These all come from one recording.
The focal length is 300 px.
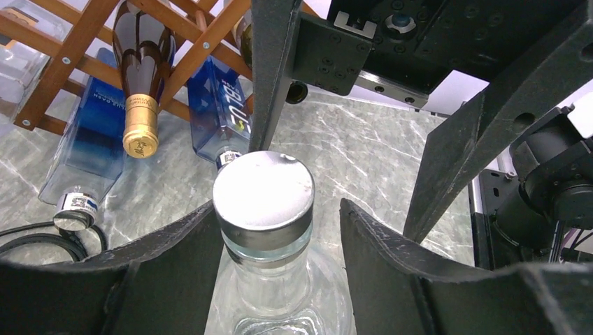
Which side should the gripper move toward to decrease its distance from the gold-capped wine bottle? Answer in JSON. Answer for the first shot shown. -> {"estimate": "left"}
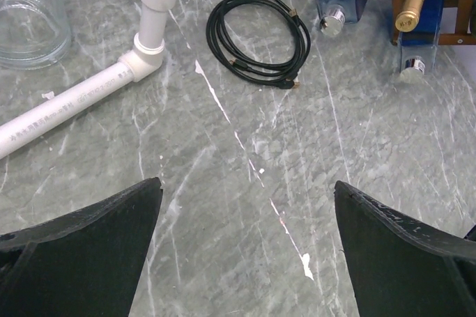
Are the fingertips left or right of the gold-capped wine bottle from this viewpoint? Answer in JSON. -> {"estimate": "left"}
